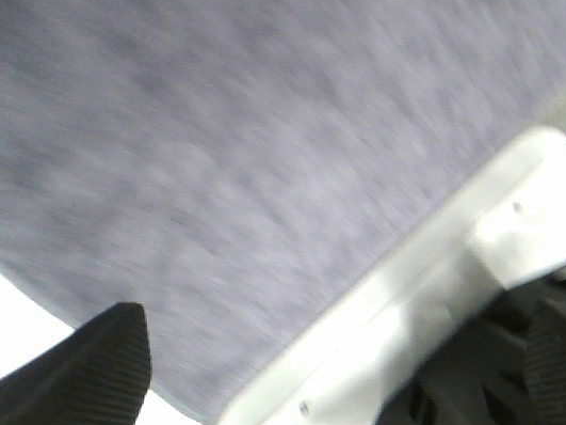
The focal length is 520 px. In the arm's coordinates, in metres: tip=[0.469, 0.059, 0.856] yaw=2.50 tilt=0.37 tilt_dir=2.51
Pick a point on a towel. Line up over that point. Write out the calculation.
Towel: pixel (268, 128)
Where the gripper would land: (232, 178)
Gap right in the image ≈ 0.017 m
Gap up in the image ≈ 0.021 m
Image right, in the arm's axes = (cos(yaw), sin(yaw)) = (cos(2.50), sin(2.50)) = (-0.801, 0.598)
Image up, in the arm's axes = (-sin(yaw), cos(yaw)) = (-0.598, -0.801)
Move = gap right · image right + gap up · image up = 0.017 · (-0.801, 0.598) + 0.021 · (-0.598, -0.801) = (-0.026, -0.007) m
New position = tip + move = (0.469, 0.059) + (-0.026, -0.007) = (0.443, 0.052) m
Distance to move = √((-0.026)² + (-0.007)²) = 0.027 m
Already lined up (within 0.02 m)? 0.027 ≥ 0.02, so no
